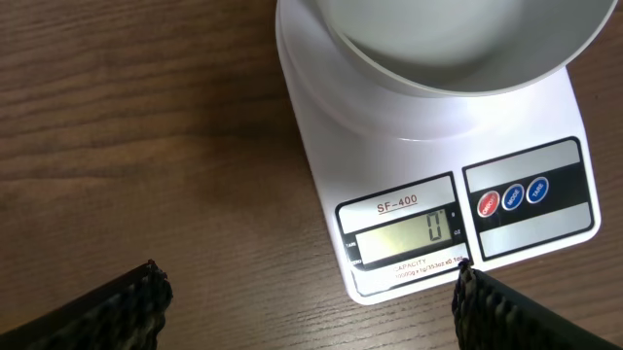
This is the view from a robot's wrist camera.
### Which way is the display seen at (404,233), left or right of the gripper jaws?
right

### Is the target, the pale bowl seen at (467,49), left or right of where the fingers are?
right

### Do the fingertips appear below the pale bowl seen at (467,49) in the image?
yes

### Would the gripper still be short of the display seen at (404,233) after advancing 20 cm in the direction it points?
no

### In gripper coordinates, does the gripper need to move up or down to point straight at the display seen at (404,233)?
down

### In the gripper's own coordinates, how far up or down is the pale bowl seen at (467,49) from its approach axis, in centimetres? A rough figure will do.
up by 6 cm

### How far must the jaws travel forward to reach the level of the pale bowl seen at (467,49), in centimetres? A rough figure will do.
roughly 10 cm

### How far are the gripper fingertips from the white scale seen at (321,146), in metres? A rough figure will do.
roughly 0.09 m

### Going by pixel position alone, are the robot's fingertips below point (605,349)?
no

